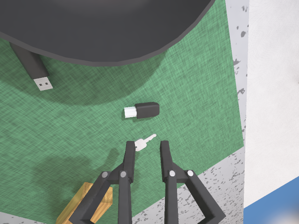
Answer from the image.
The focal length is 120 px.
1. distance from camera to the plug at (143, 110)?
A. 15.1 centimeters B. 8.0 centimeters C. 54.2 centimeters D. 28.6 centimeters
A
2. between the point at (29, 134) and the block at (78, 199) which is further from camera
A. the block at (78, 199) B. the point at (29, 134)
A
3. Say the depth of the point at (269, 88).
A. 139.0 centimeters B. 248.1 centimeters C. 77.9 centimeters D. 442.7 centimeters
A
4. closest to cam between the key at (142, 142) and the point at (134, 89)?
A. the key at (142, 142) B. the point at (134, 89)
B
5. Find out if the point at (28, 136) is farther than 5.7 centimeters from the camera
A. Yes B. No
A
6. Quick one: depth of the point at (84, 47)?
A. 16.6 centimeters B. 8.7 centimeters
B
